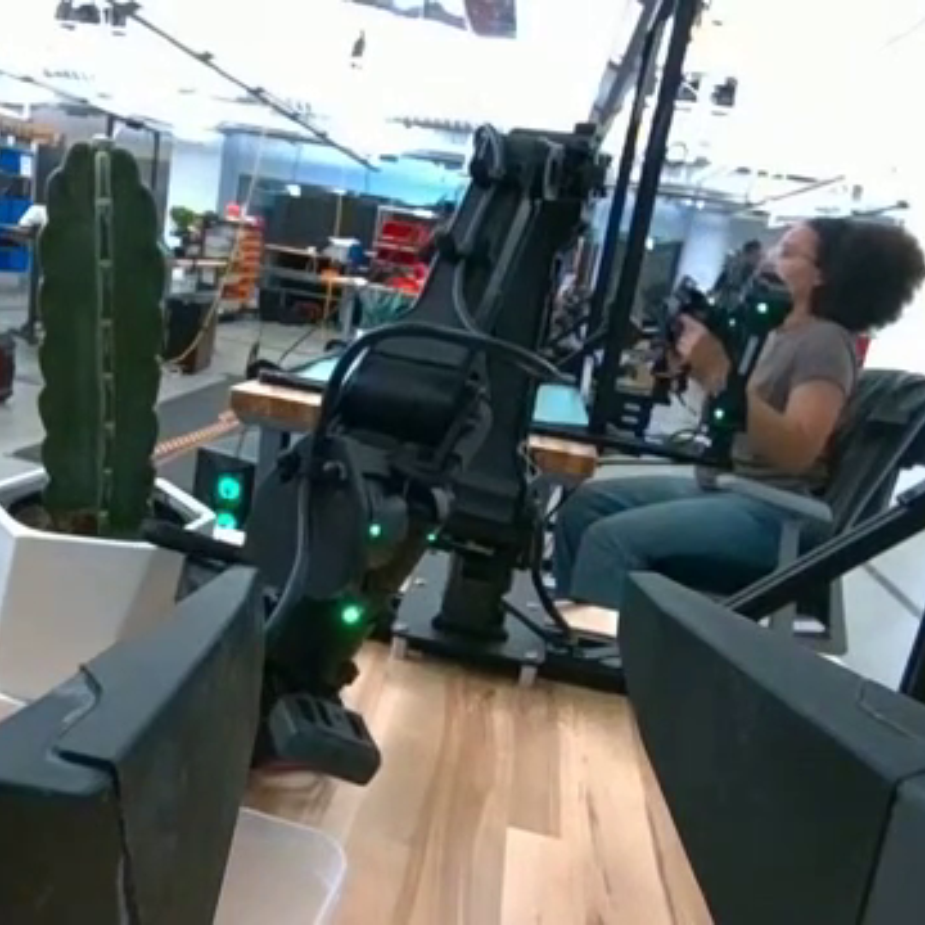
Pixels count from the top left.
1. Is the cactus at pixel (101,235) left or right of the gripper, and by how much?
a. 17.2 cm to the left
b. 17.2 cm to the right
a. 17.2 cm to the left
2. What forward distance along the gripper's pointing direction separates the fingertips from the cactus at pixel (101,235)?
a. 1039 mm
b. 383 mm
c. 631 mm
b. 383 mm
